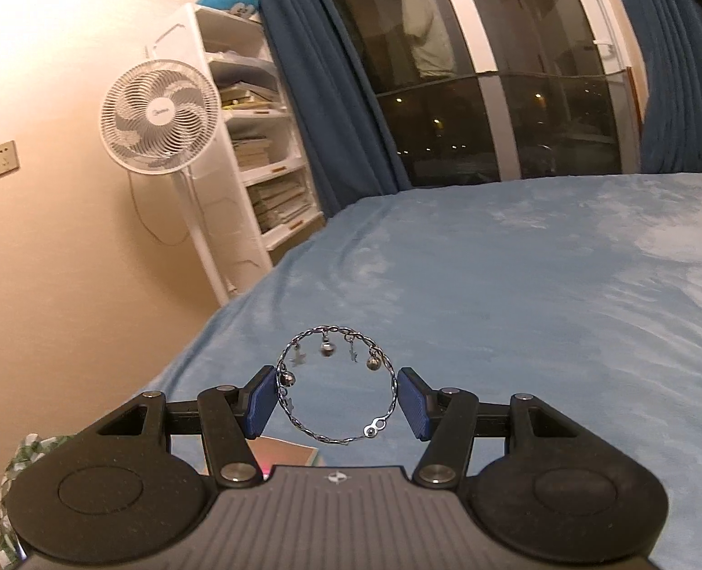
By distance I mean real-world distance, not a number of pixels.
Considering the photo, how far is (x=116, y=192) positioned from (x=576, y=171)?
1780 millimetres

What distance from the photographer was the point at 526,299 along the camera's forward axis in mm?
465

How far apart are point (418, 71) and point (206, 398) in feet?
5.891

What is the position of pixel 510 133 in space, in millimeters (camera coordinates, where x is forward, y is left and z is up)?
(1202, -666, 633)

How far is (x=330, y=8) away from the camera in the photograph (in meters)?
1.036

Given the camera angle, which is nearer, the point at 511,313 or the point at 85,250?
the point at 511,313

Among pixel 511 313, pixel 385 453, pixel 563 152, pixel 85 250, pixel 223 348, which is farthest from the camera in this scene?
pixel 563 152

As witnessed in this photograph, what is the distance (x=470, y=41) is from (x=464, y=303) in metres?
1.219

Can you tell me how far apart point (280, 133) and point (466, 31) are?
3.014 feet

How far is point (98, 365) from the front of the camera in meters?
0.757

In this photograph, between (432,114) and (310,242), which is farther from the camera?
(432,114)

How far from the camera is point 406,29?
1.350 m

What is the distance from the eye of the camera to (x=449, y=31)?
1220mm

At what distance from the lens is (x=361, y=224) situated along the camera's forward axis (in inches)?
41.38

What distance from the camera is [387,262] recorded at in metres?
0.738

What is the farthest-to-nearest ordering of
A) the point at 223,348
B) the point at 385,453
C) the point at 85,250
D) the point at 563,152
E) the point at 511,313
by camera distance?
the point at 563,152, the point at 85,250, the point at 223,348, the point at 511,313, the point at 385,453

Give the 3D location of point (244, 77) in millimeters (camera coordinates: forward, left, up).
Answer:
(1109, 411, 824)

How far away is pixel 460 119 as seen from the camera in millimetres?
1249

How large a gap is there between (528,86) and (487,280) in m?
1.114

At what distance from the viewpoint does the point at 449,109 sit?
1.244 metres

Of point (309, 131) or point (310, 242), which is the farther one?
point (309, 131)

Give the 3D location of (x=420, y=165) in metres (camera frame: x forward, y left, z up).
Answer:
(1.384, -0.303, 0.517)

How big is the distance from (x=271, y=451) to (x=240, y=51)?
1495 millimetres
